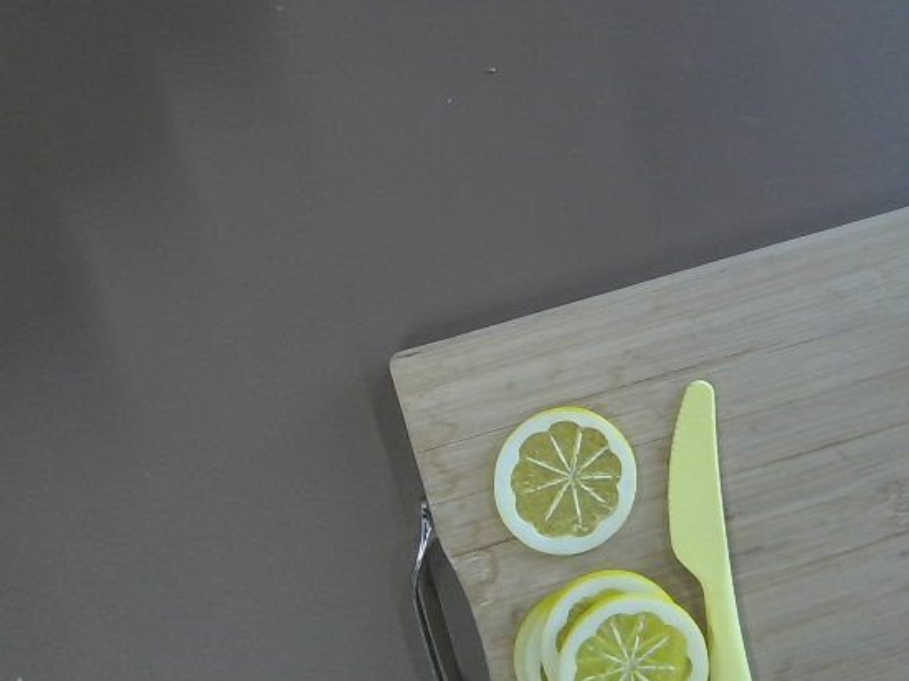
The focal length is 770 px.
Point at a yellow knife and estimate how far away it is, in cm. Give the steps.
Location: (696, 526)
Endpoints: (674, 555), (727, 547)
Apparent size = √((727 - 674)² + (555 - 547)²) = 54 px
True size ≈ 2.1 cm
Distance from the camera = focal length · true size / apparent size = 770 · 2.1 / 54 = 29.9 cm
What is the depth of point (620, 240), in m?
0.33
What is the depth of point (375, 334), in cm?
32.4
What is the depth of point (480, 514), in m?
0.31
